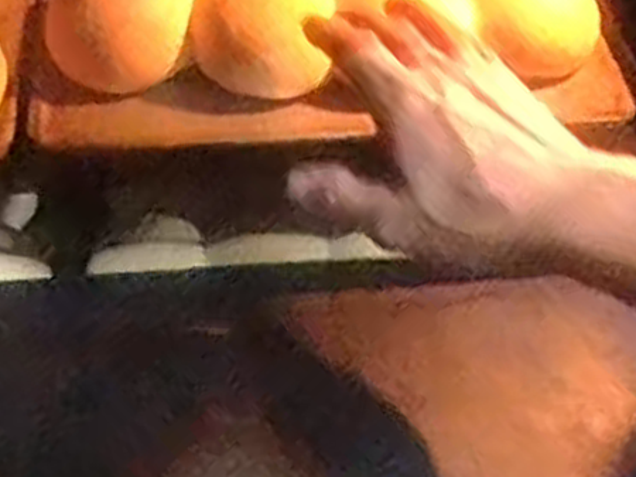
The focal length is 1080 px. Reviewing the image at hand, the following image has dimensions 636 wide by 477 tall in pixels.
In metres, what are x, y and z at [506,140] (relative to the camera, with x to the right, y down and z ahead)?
(0.074, -0.038, 0.422)

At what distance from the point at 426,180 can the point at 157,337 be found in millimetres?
173

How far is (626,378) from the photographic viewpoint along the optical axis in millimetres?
503

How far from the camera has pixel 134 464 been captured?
1.532 ft

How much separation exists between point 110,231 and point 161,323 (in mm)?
203

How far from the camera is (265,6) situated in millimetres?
596

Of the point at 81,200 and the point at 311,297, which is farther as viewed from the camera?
the point at 81,200

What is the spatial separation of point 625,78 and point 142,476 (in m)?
0.352

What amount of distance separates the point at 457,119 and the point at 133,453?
7.91 inches

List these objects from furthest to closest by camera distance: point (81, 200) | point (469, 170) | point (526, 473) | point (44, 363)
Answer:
point (81, 200) > point (44, 363) > point (526, 473) > point (469, 170)

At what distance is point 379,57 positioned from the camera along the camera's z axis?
46.4 cm

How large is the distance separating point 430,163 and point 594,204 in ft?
0.223

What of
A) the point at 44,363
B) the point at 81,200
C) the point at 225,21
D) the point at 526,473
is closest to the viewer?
the point at 526,473

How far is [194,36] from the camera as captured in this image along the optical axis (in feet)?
1.953

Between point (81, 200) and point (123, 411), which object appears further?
point (81, 200)

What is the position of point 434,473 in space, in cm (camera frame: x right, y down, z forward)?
(5.1, 10.2, 46.7)

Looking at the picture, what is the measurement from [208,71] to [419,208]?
209 mm

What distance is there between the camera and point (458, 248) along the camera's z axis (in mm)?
425

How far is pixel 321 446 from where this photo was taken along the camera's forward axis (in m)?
0.476

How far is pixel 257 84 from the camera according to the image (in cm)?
59.1

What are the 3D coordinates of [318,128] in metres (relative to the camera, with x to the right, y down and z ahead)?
(0.000, -0.060, 0.590)

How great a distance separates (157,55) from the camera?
0.597 m

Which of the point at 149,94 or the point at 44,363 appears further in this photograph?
the point at 149,94
